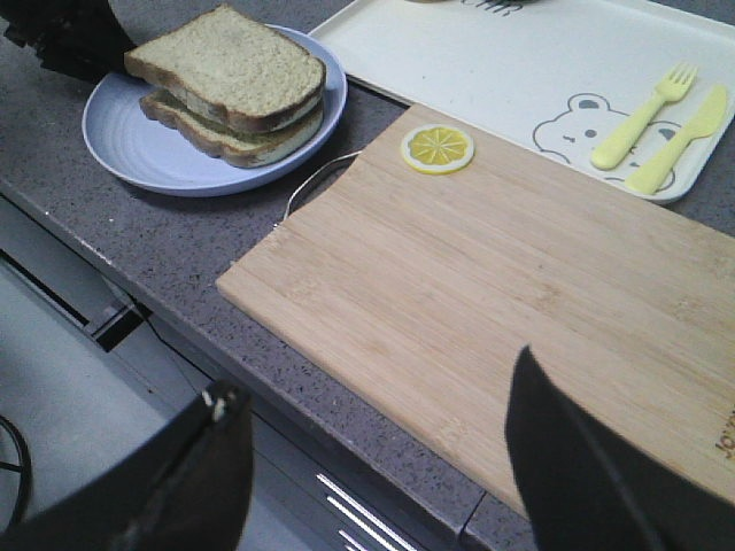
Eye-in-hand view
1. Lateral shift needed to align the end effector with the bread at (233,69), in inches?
4.4 in left
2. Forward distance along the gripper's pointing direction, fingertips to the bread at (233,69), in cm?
roughly 38.5 cm
